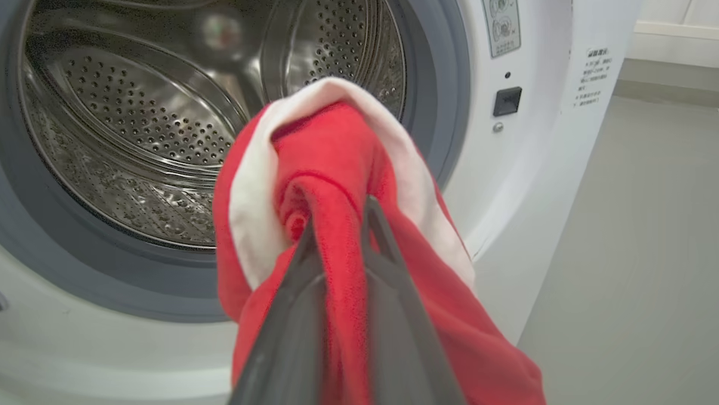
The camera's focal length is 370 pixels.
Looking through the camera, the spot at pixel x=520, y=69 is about 29.1 cm away.
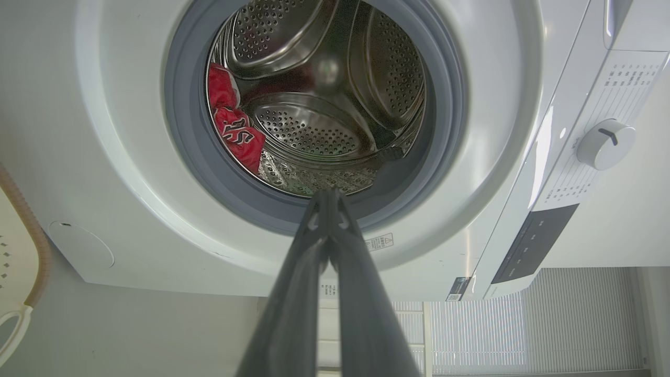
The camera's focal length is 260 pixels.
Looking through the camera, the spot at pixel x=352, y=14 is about 56.0 cm away.
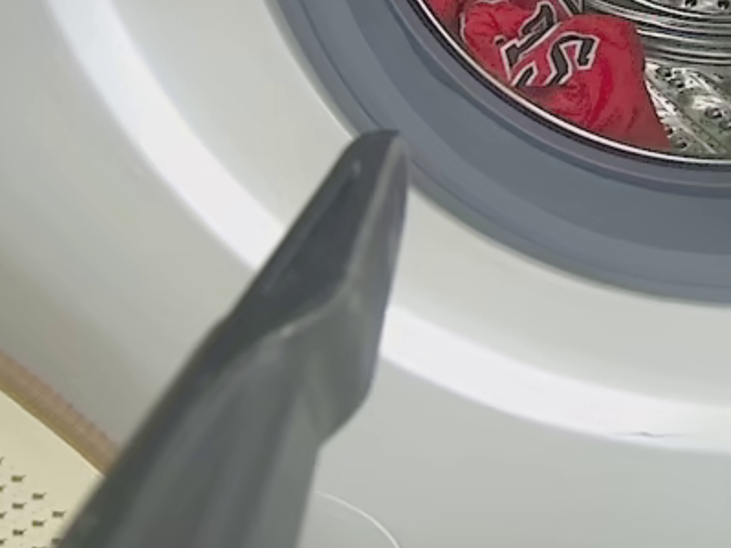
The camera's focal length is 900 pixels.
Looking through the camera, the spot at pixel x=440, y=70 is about 42.8 cm away.
